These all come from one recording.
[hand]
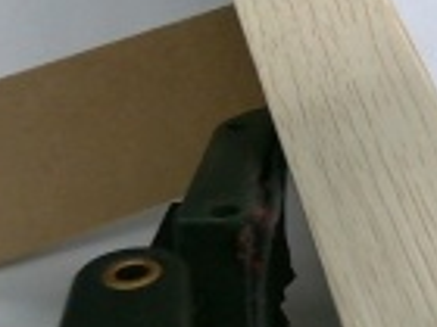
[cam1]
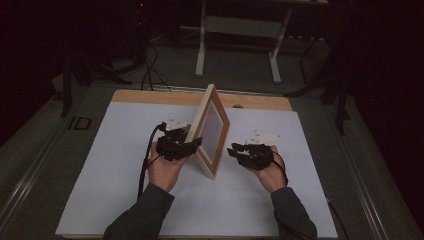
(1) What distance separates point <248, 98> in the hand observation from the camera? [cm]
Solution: 21.9 cm
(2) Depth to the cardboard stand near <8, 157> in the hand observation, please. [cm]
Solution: 24.6 cm
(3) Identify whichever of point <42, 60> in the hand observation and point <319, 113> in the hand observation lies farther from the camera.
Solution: point <42, 60> in the hand observation
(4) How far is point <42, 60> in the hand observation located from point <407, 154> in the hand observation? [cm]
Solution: 26.7 cm
